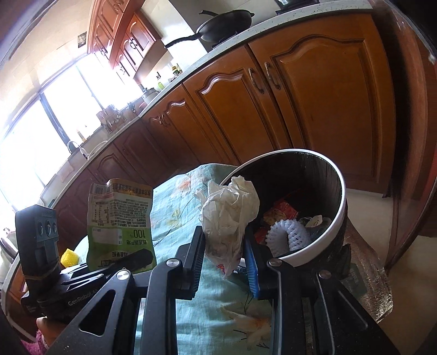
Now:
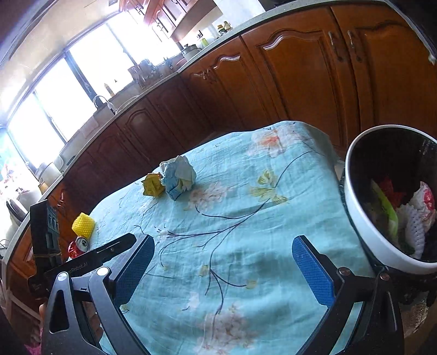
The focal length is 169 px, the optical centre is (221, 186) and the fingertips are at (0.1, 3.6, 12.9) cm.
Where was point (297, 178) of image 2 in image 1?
[190, 210]
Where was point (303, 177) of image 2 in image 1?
[193, 209]
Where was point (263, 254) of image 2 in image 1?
[163, 258]
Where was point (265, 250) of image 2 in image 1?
[164, 255]
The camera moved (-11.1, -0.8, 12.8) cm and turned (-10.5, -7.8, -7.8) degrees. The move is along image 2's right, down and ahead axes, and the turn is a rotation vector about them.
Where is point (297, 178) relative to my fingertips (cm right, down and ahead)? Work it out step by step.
In image 1: (190, 210)
Lens distortion: too large to triangulate
Depth ≈ 19.6 cm
Right of the camera ≈ 9.4 cm
Down from the camera ≈ -1.1 cm
Offset = (right, down, depth) − fingertips = (9.4, -1.1, 19.6) − (0.1, 3.6, 12.9) = (9.3, -4.7, 6.7) cm
Is that point where the fingertips would close? no
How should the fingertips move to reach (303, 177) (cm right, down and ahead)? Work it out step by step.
In image 1: (193, 209)
Lens distortion: too large to triangulate
Depth ≈ 19.2 cm
Right of the camera ≈ 10.1 cm
Down from the camera ≈ -1.2 cm
Offset = (right, down, depth) − fingertips = (10.1, -1.2, 19.2) − (0.1, 3.6, 12.9) = (10.0, -4.8, 6.3) cm
Is that point where the fingertips would close? no
